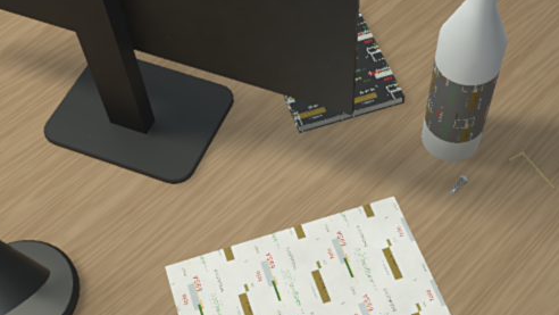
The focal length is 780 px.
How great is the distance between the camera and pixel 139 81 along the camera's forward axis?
38.50 inches

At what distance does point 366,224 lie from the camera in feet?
3.136

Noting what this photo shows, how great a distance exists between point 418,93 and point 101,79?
0.421 m

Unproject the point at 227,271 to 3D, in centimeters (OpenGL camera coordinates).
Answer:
(-6.2, -13.6, -92.9)

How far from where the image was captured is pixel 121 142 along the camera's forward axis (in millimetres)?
1035

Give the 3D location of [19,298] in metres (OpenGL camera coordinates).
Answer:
(-0.185, -0.101, -0.558)

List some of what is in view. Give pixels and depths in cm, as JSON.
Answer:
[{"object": "bottle", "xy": [467, 65], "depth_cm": 85.6}, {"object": "monitor", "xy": [164, 7], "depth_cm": 85.8}]

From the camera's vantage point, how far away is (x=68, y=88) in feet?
3.633

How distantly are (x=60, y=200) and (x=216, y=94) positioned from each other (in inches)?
9.82

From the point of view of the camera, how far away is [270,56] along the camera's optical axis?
849 millimetres

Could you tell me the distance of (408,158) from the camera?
3.314 ft

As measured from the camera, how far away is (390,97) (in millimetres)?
1052

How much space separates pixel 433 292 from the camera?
898mm
